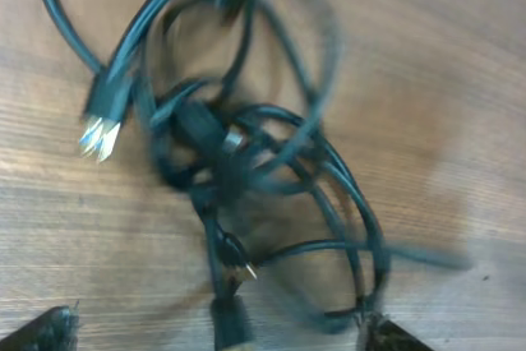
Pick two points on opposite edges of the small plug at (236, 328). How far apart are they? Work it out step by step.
True size ~ 2.0 cm
Edge pixels: (215, 332), (249, 326)
Apparent size = sqrt((249 - 215)**2 + (332 - 326)**2) = 35 px
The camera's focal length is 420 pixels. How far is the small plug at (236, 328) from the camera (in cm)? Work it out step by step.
Depth = focal length * true size / apparent size = 420 * 2.0 / 35 = 24.0 cm
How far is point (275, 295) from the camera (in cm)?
24.6
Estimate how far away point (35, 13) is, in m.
0.18
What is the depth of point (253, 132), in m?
0.23
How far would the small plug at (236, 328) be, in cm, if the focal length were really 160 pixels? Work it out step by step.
Depth = focal length * true size / apparent size = 160 * 2.0 / 35 = 9.1 cm
